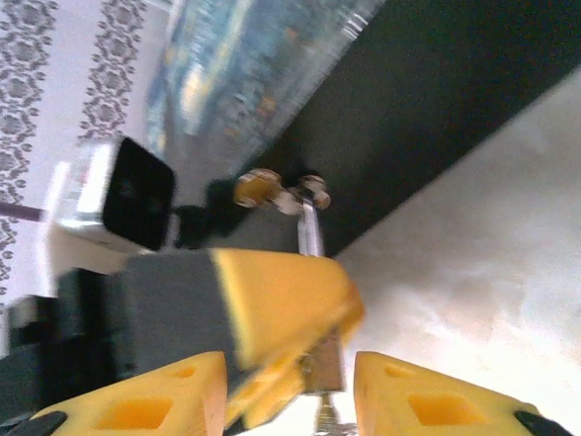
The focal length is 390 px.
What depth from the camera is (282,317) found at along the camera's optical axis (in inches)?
4.12

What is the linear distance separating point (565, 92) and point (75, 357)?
18.3 cm

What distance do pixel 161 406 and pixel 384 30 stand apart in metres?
0.101

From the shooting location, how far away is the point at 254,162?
13.9 cm

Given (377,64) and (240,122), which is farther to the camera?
(240,122)

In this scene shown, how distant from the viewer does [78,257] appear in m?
0.157

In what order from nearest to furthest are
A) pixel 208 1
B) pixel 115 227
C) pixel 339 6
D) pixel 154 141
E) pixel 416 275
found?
pixel 339 6 < pixel 115 227 < pixel 416 275 < pixel 208 1 < pixel 154 141

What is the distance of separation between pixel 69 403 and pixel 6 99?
0.720 m

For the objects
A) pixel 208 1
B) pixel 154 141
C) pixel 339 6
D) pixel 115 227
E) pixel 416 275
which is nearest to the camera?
pixel 339 6

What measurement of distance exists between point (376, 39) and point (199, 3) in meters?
0.155

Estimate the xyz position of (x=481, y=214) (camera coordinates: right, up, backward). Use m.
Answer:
(0.076, 0.002, -0.155)

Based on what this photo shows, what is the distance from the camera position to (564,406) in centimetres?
12.1

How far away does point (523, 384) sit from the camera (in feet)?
0.433

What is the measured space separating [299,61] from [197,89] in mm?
97

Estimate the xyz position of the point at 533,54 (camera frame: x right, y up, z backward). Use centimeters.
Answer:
(7.4, 5.0, -11.9)

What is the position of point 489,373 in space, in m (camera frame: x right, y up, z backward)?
(0.074, -0.057, -0.142)

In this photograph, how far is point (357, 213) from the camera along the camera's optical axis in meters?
0.180

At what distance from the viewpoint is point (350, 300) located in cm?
11.7

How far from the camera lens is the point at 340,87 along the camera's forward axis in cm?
11.5

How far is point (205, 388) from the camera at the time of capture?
7.3cm

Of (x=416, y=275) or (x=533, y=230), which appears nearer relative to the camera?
(x=533, y=230)

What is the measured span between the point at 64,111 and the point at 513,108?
2.332 ft

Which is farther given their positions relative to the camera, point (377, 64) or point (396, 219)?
point (396, 219)
